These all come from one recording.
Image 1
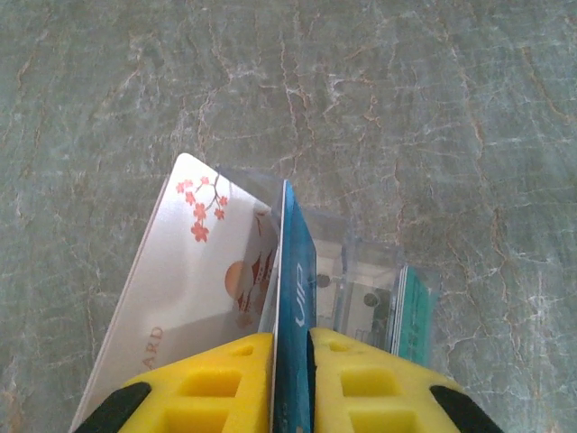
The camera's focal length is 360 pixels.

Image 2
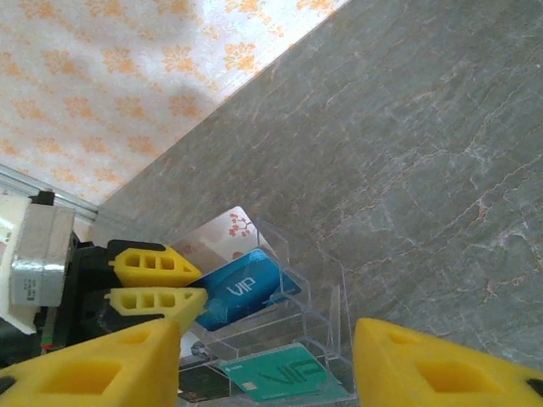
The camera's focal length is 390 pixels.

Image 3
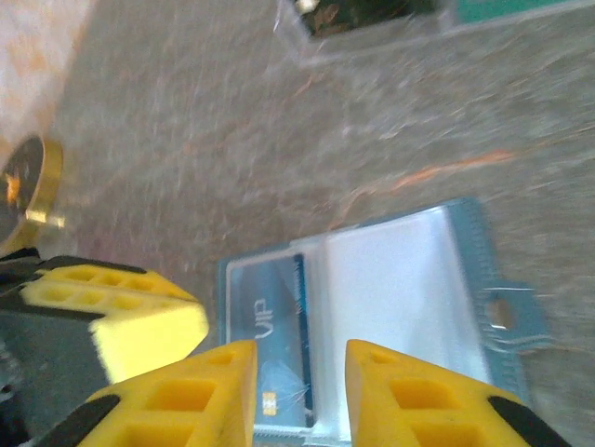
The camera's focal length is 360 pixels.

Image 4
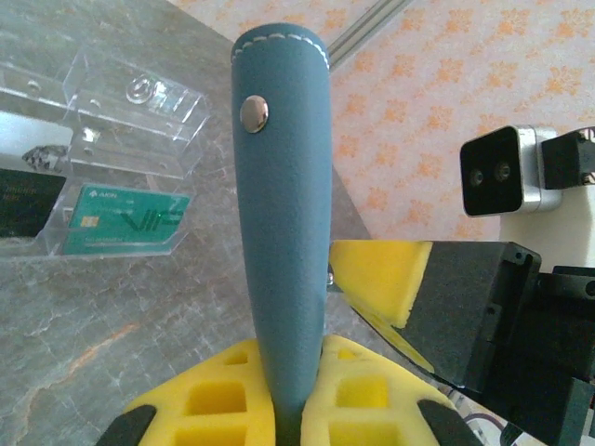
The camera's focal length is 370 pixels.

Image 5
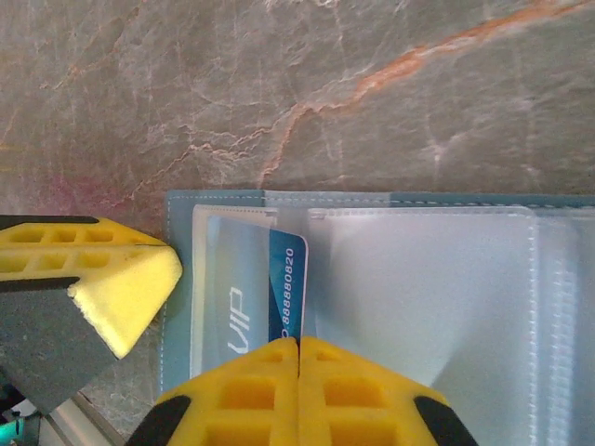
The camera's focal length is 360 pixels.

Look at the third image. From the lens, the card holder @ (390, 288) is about 16.9 centimetres away.
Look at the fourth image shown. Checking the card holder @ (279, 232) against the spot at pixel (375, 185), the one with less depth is the card holder @ (279, 232).
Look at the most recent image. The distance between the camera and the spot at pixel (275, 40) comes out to 12.1 centimetres.
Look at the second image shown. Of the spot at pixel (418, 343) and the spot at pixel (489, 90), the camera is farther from the spot at pixel (489, 90).
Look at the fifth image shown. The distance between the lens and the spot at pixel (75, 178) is 21.0 centimetres.
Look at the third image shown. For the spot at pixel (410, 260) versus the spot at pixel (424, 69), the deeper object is the spot at pixel (424, 69).
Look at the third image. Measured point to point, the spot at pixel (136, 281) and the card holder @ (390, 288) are 11.3 centimetres apart.
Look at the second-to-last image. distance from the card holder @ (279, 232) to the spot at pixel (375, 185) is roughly 74.2 centimetres
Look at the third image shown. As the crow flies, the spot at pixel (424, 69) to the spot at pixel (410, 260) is 10.6 centimetres.
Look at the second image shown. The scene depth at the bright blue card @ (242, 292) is 28.2 centimetres.
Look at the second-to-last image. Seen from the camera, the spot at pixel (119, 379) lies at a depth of 23.7 centimetres.
